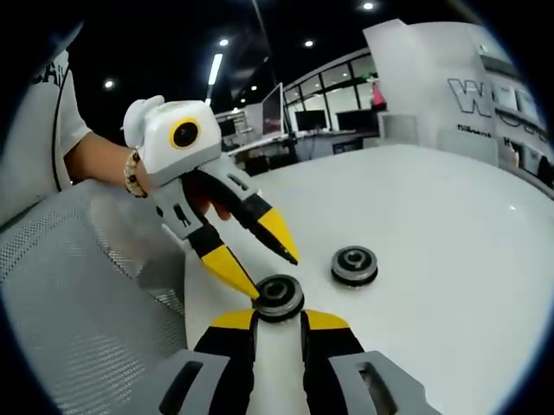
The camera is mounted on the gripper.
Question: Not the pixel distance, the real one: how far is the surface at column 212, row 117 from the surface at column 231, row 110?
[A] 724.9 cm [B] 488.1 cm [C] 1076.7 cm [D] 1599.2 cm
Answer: [B] 488.1 cm

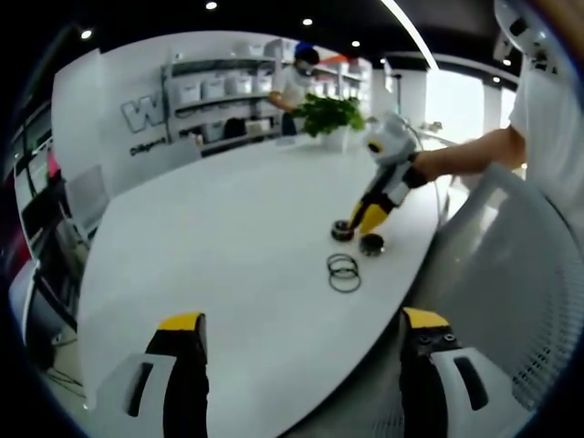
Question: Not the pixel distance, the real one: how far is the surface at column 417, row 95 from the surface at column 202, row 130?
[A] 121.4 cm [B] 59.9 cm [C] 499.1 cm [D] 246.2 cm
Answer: [C] 499.1 cm

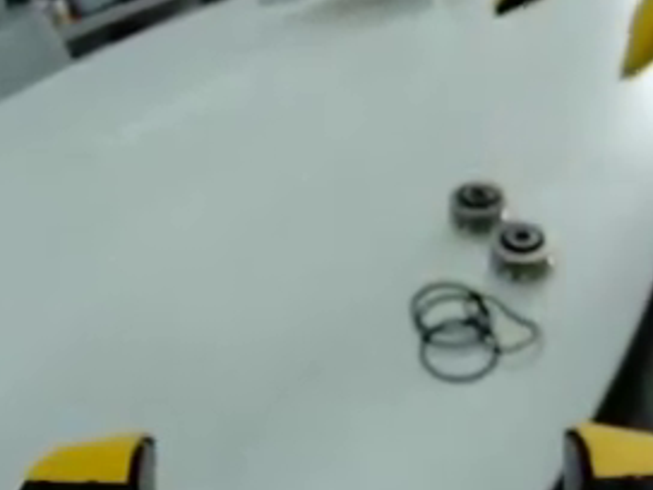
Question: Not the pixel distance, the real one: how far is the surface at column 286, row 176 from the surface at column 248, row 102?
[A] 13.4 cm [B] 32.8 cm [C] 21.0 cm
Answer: [C] 21.0 cm

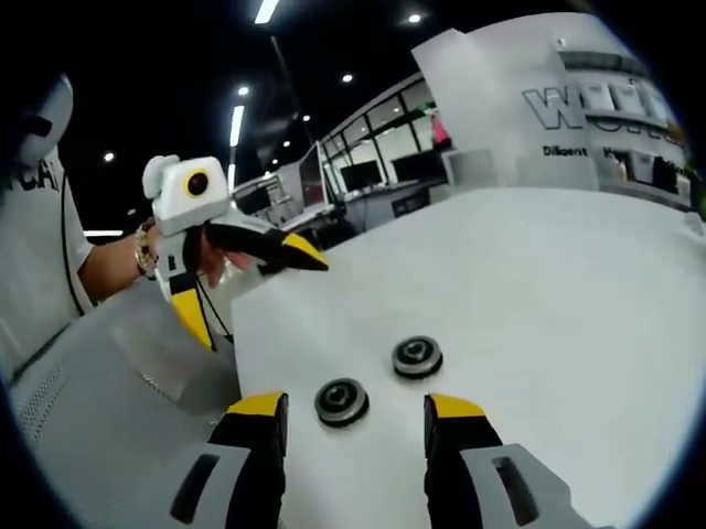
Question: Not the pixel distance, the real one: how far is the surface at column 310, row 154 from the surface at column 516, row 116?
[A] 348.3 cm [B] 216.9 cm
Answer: [B] 216.9 cm

